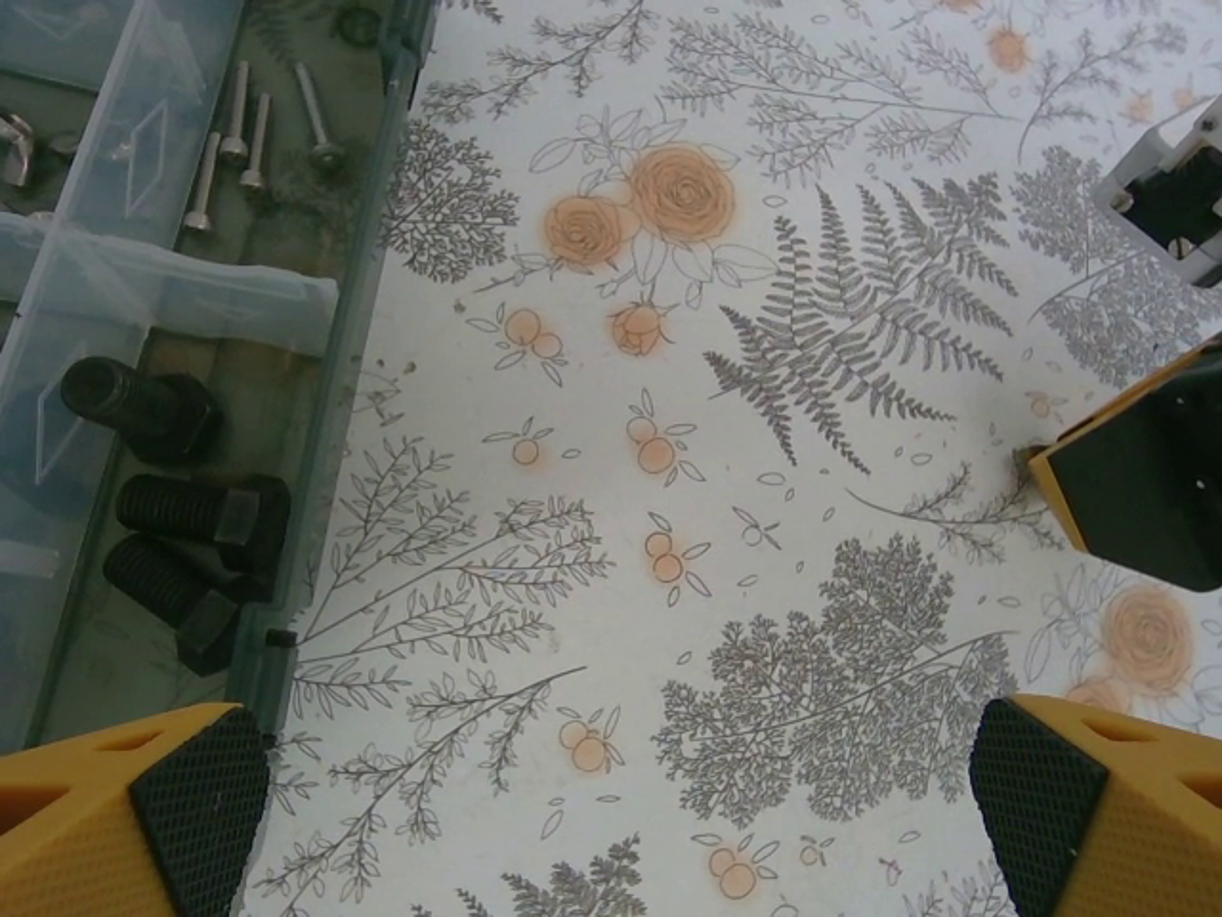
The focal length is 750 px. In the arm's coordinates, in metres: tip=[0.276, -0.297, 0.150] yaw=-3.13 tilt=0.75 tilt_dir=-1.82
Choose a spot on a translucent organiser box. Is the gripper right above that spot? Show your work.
Translucent organiser box: at (100, 285)
Going straight down, the gripper lands at: (512, 700)
Gap right in the picture ~ -0.109 m
Gap up in the picture ~ 0.102 m
Picture right, in the arm's axes = (cos(yaw), sin(yaw)) = (cos(-3.13), sin(-3.13)) = (-1.000, -0.012)
Picture up, in the arm's axes = (-sin(yaw), cos(yaw)) = (0.012, -1.000)
Move = gap right * picture right + gap up * picture up = -0.109 * (-1.000, -0.012) + 0.102 * (0.012, -1.000) = (0.110, -0.101) m
Target = tip + move = (0.276, -0.297) + (0.110, -0.101) = (0.386, -0.398) m
Distance to move = sqrt(0.110**2 + (-0.101)**2) = 0.149 m
Lined up (within 0.02 m)? 0.149 >= 0.02, so no
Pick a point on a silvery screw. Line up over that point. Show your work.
Silvery screw: at (197, 220)
Going straight down, the gripper lands at: (512, 700)
Gap right in the picture ~ -0.099 m
Gap up in the picture ~ 0.140 m
Picture right, in the arm's axes = (cos(yaw), sin(yaw)) = (cos(-3.13), sin(-3.13)) = (-1.000, -0.012)
Picture up, in the arm's axes = (-sin(yaw), cos(yaw)) = (0.012, -1.000)
Move = gap right * picture right + gap up * picture up = -0.099 * (-1.000, -0.012) + 0.140 * (0.012, -1.000) = (0.101, -0.139) m
Target = tip + move = (0.276, -0.297) + (0.101, -0.139) = (0.377, -0.436) m
Distance to move = sqrt(0.101**2 + (-0.139)**2) = 0.172 m
Already lined up (within 0.02 m)? 0.172 >= 0.02, so no
